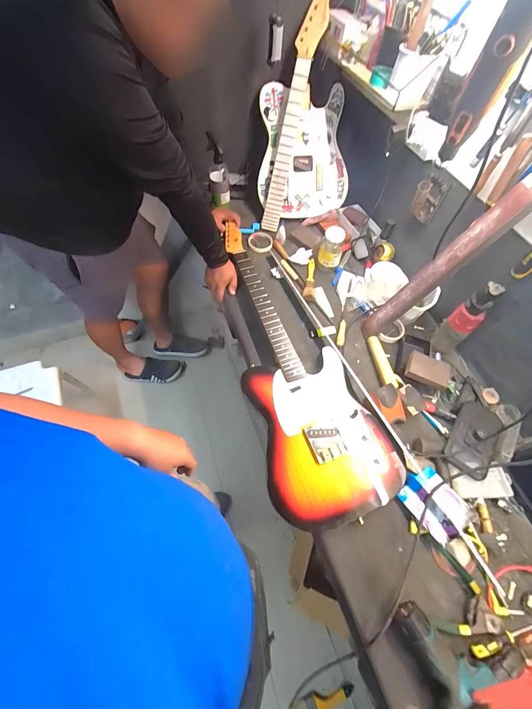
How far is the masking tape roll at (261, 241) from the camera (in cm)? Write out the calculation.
Opposite edges: (247, 242), (273, 242)
Physical size across the view ≈ 9.0 cm
Size in the image = 273 − 247 = 26 px
Focal length ≈ 300 px
Depth = focal length × physical size ÷ size in the image = 300 × 9.0 ÷ 26 = 103.8 cm
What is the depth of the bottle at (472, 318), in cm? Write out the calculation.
Opposite edges: (432, 351), (500, 284)
Physical size across the view ≈ 25.0 cm
Size in the image = √((500 − 432)² + (351 − 284)²) = 95 px
Depth = focal length × physical size ÷ size in the image = 300 × 25.0 ÷ 95 = 78.9 cm
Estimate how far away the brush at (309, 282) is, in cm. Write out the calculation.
Opposite edges: (311, 258), (309, 301)
Physical size across the view ≈ 14.2 cm
Size in the image = √((311 − 309)² + (301 − 258)²) = 43 px
Depth = focal length × physical size ÷ size in the image = 300 × 14.2 ÷ 43 = 99.1 cm
